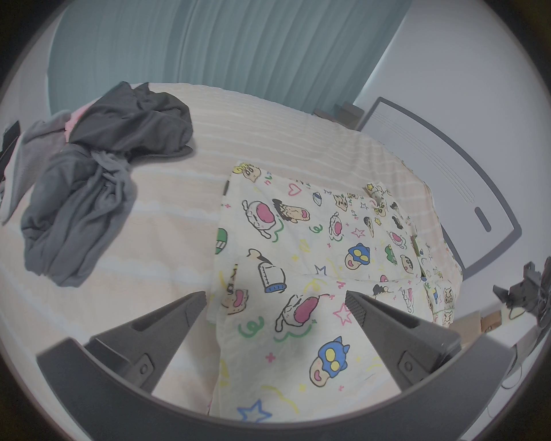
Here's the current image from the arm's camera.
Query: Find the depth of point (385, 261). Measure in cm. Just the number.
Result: 23.9
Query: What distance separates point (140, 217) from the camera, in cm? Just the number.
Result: 14.1
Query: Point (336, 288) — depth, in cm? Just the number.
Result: 15.1
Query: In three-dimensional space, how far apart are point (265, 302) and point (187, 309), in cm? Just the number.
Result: 6.8
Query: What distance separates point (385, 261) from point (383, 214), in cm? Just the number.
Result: 16.2
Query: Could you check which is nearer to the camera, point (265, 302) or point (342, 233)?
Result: point (265, 302)
